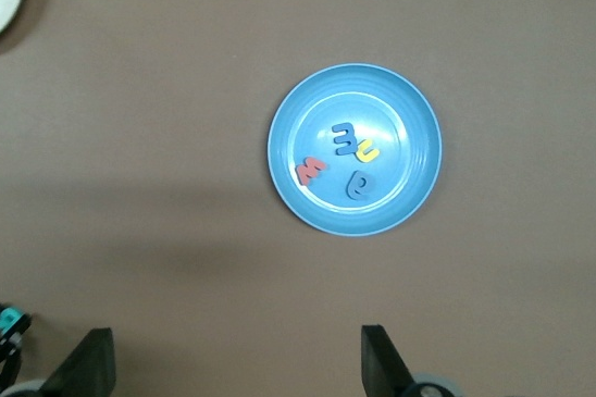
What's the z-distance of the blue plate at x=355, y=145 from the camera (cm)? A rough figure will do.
50 centimeters
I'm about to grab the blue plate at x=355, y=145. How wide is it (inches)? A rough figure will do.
8 inches
